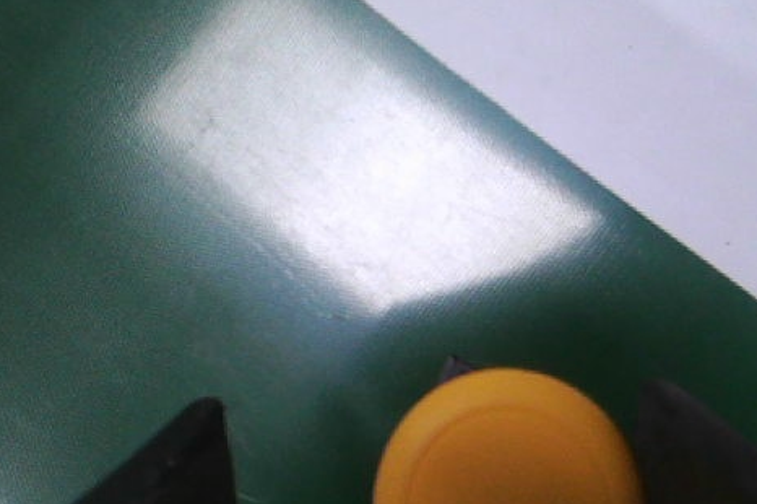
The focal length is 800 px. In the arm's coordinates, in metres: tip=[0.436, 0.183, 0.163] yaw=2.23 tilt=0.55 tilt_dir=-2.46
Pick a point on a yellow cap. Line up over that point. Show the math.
Yellow cap: pixel (509, 503)
Going straight down, the gripper lands at: (445, 454)
Gap right in the image ≈ 0.009 m
Gap up in the image ≈ -0.005 m
Image right, in the arm's axes = (cos(yaw), sin(yaw)) = (cos(2.23), sin(2.23)) = (-0.612, 0.790)
Image up, in the arm's axes = (-sin(yaw), cos(yaw)) = (-0.790, -0.612)
Move = gap right × image right + gap up × image up = 0.009 × (-0.612, 0.790) + (-0.005) × (-0.790, -0.612) = (-0.002, 0.010) m
Target = tip + move = (0.436, 0.183) + (-0.002, 0.010) = (0.434, 0.193) m
Distance to move = √((-0.002)² + 0.010²) = 0.010 m
Already lined up (within 0.02 m)? 0.010 < 0.02, so yes
